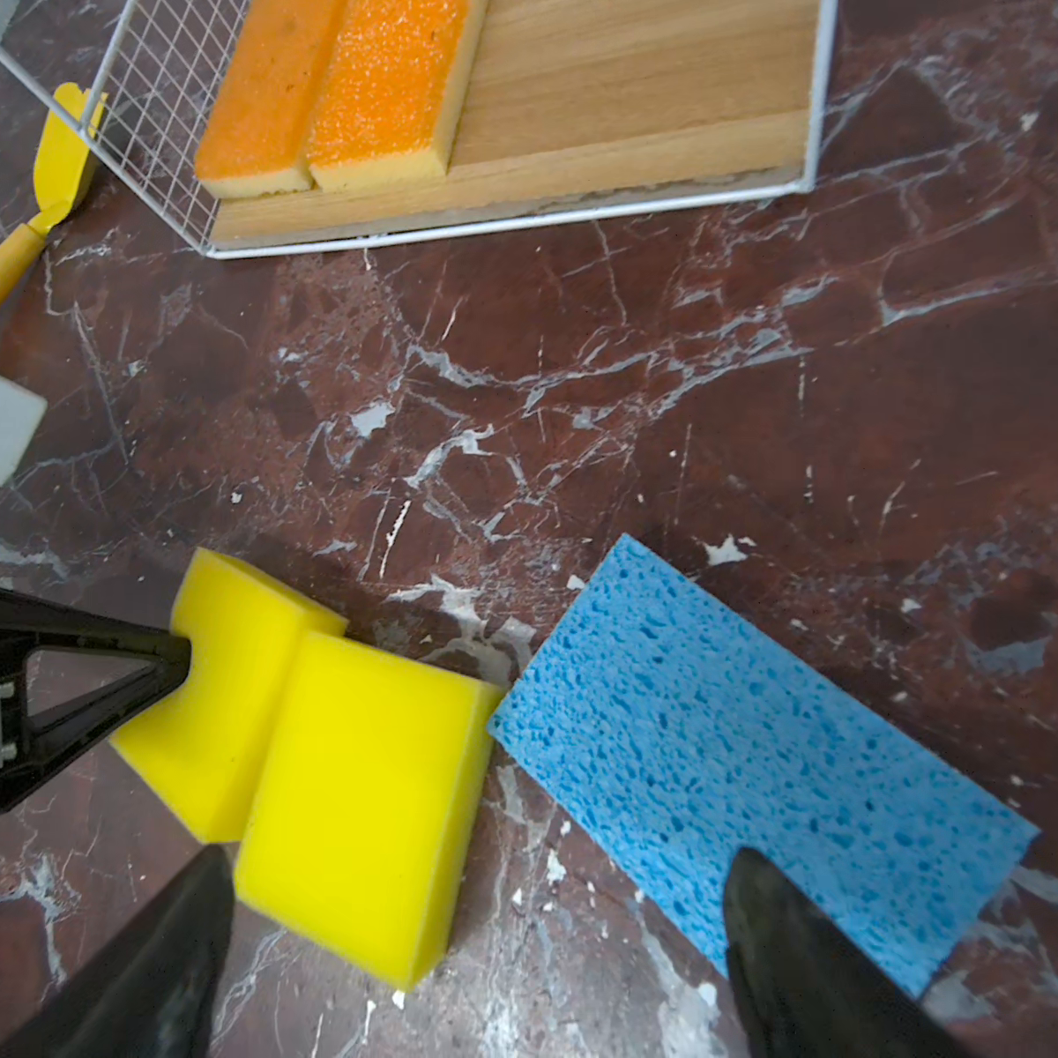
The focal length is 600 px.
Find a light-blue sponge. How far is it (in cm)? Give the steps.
Location: (696, 743)
Endpoints: (667, 912), (831, 684)
Apparent size = sqrt((831 - 667)^2 + (912 - 684)^2) = 281 px
True size: about 7.5 cm
Depth = focal length * true size / apparent size = 600 * 7.5 / 281 = 16.0 cm
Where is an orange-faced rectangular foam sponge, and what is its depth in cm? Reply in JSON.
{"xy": [383, 130], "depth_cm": 27.2}
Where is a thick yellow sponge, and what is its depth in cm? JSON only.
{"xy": [196, 743], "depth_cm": 23.0}
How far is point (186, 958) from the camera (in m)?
0.08
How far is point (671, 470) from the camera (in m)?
0.21
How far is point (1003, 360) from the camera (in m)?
0.18
